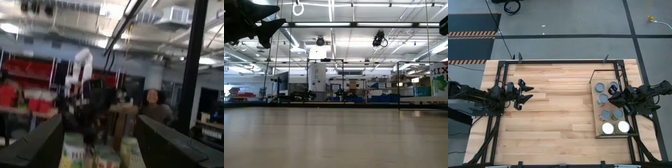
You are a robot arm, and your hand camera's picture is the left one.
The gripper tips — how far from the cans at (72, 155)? 421 millimetres
